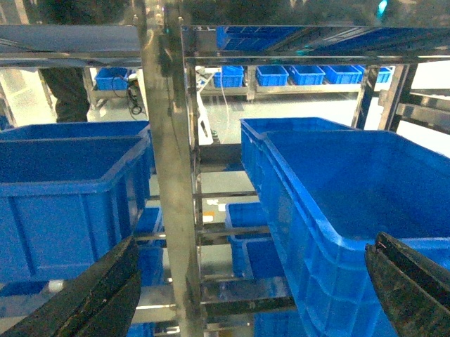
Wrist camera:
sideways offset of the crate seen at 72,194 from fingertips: Left by 233 millimeters
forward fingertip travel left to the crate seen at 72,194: 260 millimeters
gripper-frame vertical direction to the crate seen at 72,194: Down
